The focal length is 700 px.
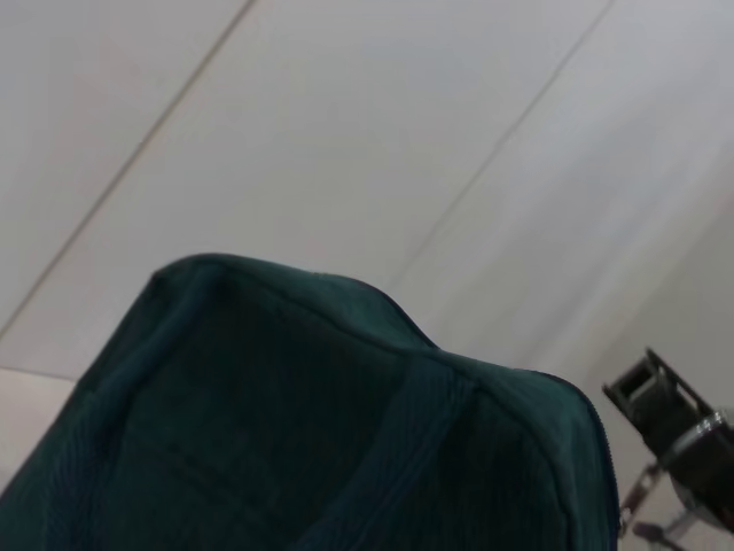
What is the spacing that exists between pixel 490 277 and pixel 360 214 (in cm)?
34.3

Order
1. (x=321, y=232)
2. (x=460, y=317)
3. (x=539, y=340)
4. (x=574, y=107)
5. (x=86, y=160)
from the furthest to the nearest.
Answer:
1. (x=539, y=340)
2. (x=460, y=317)
3. (x=574, y=107)
4. (x=321, y=232)
5. (x=86, y=160)

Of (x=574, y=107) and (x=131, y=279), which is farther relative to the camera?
(x=574, y=107)

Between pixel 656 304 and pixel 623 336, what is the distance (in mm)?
110

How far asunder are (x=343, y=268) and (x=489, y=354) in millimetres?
506

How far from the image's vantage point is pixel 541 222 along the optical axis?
3.090 feet

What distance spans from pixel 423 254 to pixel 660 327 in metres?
1.14

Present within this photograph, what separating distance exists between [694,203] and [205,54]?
1.25 metres

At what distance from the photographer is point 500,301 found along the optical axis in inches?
39.85

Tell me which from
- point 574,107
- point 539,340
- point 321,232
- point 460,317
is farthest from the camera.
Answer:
point 539,340

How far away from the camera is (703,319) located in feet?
5.47

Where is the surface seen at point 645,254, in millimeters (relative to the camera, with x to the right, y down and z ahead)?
(566, -48, 1397)

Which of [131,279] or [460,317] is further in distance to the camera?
[460,317]

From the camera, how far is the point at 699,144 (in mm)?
1205

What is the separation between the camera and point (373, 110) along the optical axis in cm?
57.0

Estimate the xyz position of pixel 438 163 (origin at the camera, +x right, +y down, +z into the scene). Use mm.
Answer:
(77, -112, 683)

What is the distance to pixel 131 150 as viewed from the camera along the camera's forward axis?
43.7 cm

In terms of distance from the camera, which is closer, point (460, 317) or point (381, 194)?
point (381, 194)

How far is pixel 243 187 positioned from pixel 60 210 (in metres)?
0.14

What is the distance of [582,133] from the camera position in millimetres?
862

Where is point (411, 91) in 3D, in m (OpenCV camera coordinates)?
(0.043, -0.157, 0.588)

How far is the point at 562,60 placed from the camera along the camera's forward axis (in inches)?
28.64

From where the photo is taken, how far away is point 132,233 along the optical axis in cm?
47.7
